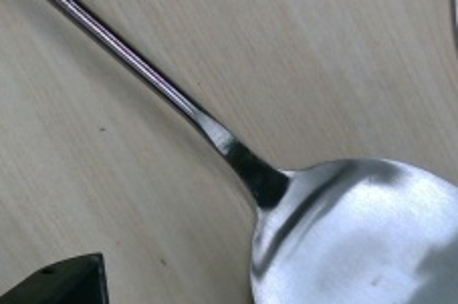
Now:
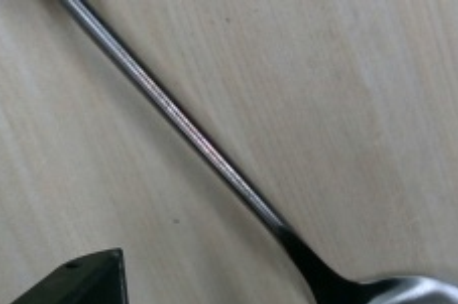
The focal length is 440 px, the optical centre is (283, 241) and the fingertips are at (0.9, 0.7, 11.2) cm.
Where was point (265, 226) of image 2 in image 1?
[191, 126]
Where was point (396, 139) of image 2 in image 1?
[311, 28]
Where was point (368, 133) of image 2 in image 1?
[282, 25]
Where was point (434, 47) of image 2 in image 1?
out of view
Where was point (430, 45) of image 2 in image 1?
out of view
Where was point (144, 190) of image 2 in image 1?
[67, 103]
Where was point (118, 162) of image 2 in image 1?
[38, 77]
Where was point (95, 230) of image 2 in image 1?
[25, 145]
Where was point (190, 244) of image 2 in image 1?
[119, 151]
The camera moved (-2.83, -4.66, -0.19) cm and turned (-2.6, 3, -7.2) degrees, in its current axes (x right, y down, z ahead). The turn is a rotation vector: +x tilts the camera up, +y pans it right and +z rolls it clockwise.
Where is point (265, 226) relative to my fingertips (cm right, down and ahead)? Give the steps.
Same point in image 1: (191, 126)
Lens distortion: small
With the camera's turn undone = (191, 126) rotated by (2.6, -3, 7.2) degrees = (182, 91)
Shift in y = 91 - 226 = -135 px
Pixels from centre = 91 - 241 = -150 px
Depth = (focal length * move down - pixels from centre * move ahead) / shift = (440 * (-4.66) - (-150) * (-0.19)) / (-135) = (-2050.4 - 28.5) / (-135) = -2078.9 / (-135) = 15.4 cm
Right of the camera = (x - centre x) * depth / focal length = (265 - 283) * 15.4 / 440 = -0.6 cm
Down from the camera = (y - centre y) * depth / focal length = (226 - 241) * 15.4 / 440 = -0.5 cm
From the fingertips = (right, down, depth) - fingertips = (-0.6, -0.5, 15.4) - (0.9, 0.7, 11.2) = (-1.5, -1.2, 4.2) cm
If I closed now, would that point be between the fingertips? no
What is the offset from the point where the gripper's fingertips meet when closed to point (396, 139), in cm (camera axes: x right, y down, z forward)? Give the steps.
Same point in image 1: (311, 28)
Lens distortion: small
With the camera's turn undone = (311, 28) rotated by (2.6, -3, 7.2) degrees = (317, 8)
Shift in y = 8 - 139 = -131 px
Pixels from centre = 8 - 241 = -233 px
Depth = (focal length * move down - pixels from centre * move ahead) / shift = (440 * (-4.66) - (-233) * (-0.19)) / (-131) = (-2050.4 - 44.27) / (-131) = -2094.67 / (-131) = 16.0 cm
Right of the camera = (x - centre x) * depth / focal length = (396 - 283) * 16.0 / 440 = 4.1 cm
Down from the camera = (y - centre y) * depth / focal length = (139 - 241) * 16.0 / 440 = -3.7 cm
From the fingertips = (right, down, depth) - fingertips = (4.1, -3.7, 16.0) - (0.9, 0.7, 11.2) = (3.2, -4.4, 4.8) cm
If I closed now, would that point be between the fingertips? no
